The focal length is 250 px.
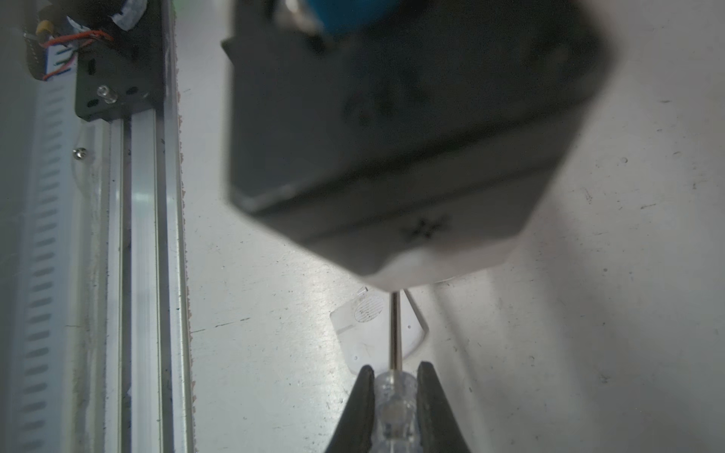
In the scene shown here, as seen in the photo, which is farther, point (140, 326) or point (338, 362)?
point (140, 326)

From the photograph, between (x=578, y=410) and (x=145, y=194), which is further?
(x=145, y=194)

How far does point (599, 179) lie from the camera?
160 mm

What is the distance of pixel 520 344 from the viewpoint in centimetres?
14.5

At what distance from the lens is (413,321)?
15.5 cm

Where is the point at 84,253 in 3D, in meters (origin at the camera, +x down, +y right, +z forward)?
(0.012, -0.229, 0.192)

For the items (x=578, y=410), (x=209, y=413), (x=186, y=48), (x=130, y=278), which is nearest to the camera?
(x=578, y=410)

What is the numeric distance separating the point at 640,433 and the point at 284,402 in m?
0.196

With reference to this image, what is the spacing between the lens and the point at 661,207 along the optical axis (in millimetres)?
152

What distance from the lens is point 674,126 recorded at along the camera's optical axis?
16.1cm

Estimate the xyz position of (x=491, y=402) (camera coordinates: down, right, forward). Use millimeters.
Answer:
(86, 59, 141)

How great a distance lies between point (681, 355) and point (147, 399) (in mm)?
320

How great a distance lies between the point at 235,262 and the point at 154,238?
0.233 ft

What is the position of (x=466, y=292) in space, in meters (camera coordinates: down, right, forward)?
(0.032, 0.050, 0.155)

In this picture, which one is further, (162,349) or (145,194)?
(145,194)

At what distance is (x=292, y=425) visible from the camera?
15.1 cm

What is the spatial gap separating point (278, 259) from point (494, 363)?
0.149 m

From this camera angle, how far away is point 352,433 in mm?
62

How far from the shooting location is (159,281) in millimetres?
183

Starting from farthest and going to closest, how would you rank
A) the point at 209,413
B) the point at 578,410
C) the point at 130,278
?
the point at 130,278, the point at 209,413, the point at 578,410

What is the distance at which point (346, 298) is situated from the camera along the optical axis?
163mm

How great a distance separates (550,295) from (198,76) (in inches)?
12.42

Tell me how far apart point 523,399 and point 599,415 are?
3.9 centimetres
